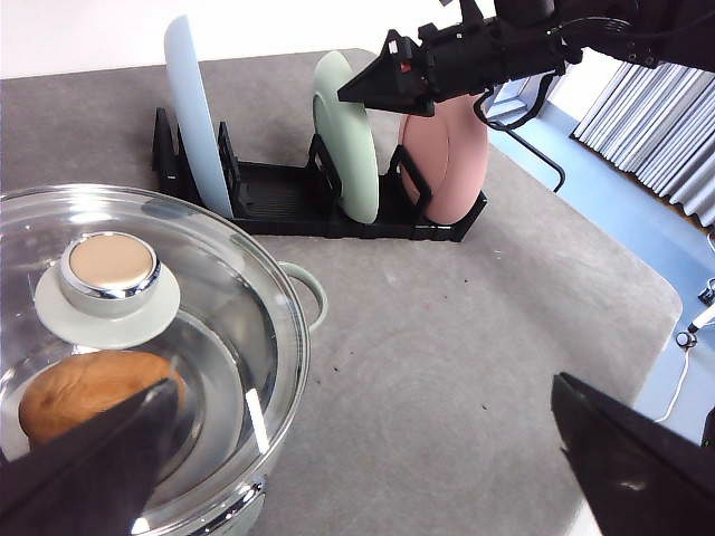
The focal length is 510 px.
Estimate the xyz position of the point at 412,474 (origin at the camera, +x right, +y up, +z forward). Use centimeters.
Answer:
(3.7, -18.8, 46.2)

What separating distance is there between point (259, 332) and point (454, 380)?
26.0 cm

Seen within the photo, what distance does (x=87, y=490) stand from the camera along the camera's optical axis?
76 mm

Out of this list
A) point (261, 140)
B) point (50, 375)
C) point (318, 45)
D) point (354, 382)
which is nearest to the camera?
point (50, 375)

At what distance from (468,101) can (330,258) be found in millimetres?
245

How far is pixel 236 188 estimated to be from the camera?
586mm

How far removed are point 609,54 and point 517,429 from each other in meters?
0.372

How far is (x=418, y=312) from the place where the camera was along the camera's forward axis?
61.1 centimetres

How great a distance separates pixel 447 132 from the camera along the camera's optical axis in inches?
23.86

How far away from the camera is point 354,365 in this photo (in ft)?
1.714

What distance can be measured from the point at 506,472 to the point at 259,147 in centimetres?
52.7

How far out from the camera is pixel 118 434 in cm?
8.2

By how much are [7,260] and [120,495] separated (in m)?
0.317

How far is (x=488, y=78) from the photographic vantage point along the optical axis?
47.3cm

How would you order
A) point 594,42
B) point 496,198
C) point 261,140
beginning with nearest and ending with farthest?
point 594,42 < point 261,140 < point 496,198

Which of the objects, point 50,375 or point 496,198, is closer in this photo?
point 50,375

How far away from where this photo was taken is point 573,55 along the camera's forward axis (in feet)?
1.455

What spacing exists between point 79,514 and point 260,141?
712 millimetres

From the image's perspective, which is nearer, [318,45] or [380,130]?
[380,130]

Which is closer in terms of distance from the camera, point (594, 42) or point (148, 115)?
point (594, 42)

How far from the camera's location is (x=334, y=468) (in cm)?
44.0

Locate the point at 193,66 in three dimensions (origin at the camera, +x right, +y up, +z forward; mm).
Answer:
(-153, 173, 439)

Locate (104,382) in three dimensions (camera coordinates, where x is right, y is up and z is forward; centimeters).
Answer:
(-16.5, -7.1, 31.4)
